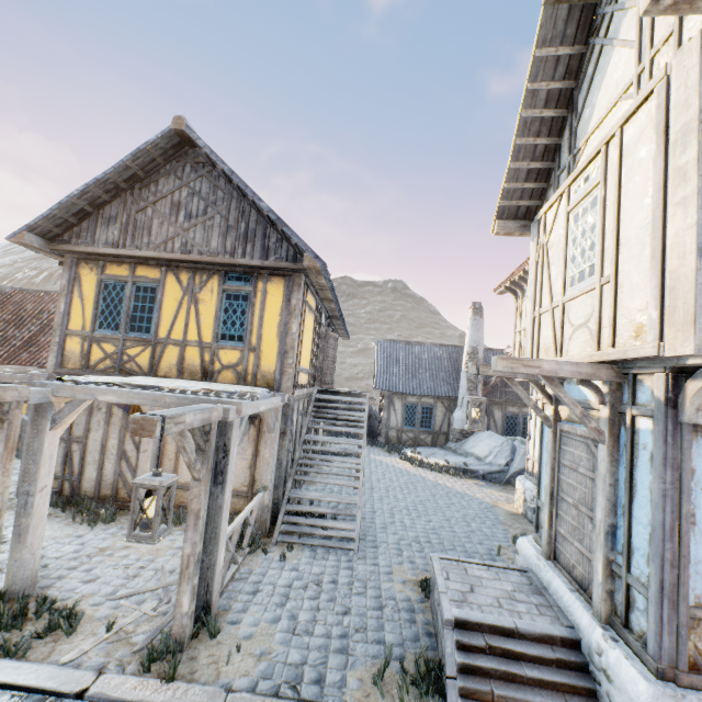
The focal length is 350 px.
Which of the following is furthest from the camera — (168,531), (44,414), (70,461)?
(70,461)

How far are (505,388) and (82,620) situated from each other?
58.5 feet

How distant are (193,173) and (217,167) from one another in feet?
3.51

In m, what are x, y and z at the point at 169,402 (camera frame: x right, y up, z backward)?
(-2.63, -0.74, -5.09)

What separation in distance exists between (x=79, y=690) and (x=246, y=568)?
278 centimetres

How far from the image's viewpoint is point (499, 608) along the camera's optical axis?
14.9ft

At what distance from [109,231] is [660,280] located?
407 inches

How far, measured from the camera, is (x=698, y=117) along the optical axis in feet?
10.4

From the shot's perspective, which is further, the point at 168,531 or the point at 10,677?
the point at 10,677

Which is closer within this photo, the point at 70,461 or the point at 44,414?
the point at 44,414

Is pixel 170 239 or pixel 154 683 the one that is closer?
pixel 154 683

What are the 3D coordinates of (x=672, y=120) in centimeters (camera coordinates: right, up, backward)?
(318, 228, -347)

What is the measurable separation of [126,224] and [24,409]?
7.95m

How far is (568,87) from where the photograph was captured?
6.12 m

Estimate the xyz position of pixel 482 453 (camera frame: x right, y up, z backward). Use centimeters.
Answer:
(579, -453, -1549)

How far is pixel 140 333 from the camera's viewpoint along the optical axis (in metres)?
8.42

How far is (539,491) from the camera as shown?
20.4 ft

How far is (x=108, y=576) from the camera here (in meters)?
5.63

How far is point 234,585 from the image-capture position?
18.7 feet

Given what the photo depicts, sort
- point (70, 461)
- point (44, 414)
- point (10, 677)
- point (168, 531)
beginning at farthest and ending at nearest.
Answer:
point (70, 461) → point (44, 414) → point (10, 677) → point (168, 531)

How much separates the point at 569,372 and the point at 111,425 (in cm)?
937

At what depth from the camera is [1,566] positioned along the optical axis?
5.63 metres

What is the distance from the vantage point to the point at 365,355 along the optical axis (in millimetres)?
77125
